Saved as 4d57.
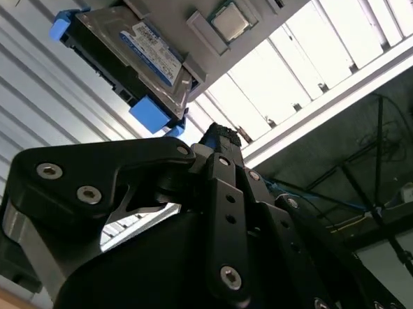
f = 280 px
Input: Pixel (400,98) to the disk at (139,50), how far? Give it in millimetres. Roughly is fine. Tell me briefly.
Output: Roughly 1334 mm in a straight line.
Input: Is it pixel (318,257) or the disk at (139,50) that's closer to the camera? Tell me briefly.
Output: pixel (318,257)
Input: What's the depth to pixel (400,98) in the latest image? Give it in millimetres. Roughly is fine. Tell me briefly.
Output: Maybe 1201 mm.
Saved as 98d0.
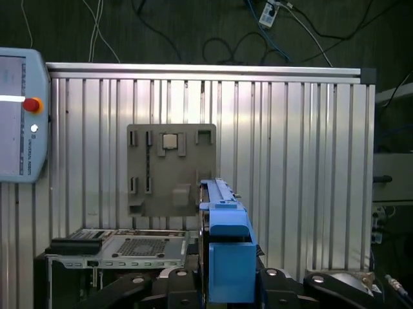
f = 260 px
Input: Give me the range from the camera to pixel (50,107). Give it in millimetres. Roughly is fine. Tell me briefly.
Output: Somewhere near 599 mm.
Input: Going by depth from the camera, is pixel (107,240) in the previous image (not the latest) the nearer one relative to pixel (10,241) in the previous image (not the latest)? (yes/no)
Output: No.
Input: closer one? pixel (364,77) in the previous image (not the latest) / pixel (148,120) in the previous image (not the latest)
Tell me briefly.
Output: I'd say pixel (148,120) in the previous image (not the latest).
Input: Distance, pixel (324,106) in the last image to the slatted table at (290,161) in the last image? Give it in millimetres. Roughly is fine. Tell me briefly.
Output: It comes to 157 mm.
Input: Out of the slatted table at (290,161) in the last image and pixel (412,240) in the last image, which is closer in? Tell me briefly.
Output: It looks like the slatted table at (290,161) in the last image is nearer.
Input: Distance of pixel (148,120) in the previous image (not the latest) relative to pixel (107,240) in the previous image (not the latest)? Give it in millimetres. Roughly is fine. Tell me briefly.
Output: ~392 mm
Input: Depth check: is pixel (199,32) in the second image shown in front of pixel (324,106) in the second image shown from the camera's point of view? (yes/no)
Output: No.
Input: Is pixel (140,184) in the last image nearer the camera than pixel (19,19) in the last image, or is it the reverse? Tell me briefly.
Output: The nearer one is pixel (140,184) in the last image.
